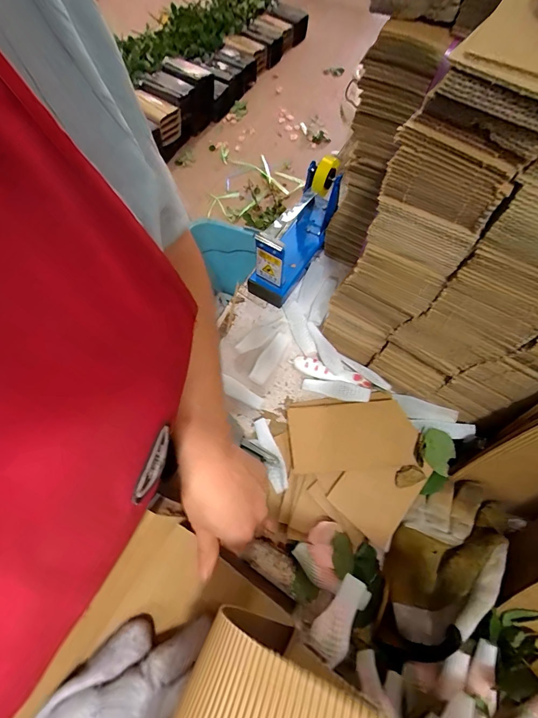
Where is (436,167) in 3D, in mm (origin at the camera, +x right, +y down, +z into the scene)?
(113, -130, 239)

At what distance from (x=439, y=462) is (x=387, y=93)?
40.8 cm

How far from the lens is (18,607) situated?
0.430 ft

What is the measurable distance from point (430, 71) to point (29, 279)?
1.196ft

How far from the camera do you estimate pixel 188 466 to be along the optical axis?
30.2 centimetres

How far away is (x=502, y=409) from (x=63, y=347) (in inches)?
16.46

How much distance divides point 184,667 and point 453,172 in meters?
0.430

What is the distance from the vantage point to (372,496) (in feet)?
1.296

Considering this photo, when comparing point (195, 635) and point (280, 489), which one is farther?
point (280, 489)

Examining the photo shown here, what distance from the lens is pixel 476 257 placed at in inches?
10.63

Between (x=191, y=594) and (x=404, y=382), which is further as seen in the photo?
(x=404, y=382)

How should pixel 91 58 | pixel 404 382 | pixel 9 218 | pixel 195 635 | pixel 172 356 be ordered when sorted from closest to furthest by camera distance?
pixel 9 218
pixel 91 58
pixel 172 356
pixel 195 635
pixel 404 382

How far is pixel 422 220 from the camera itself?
0.275 metres

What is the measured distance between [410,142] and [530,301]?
0.493ft

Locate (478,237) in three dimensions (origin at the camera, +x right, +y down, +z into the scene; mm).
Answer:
(154, -90, 261)

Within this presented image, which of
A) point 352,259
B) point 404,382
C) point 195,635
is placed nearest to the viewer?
point 195,635

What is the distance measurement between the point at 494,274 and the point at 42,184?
294 mm

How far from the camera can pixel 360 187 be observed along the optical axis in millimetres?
453

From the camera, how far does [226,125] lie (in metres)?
2.330

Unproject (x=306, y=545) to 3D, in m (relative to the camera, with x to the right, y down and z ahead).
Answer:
(0.041, 0.204, 0.387)

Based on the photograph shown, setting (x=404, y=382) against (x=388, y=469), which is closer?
(x=388, y=469)

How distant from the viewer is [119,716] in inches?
10.48

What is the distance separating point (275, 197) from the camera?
2.017 metres
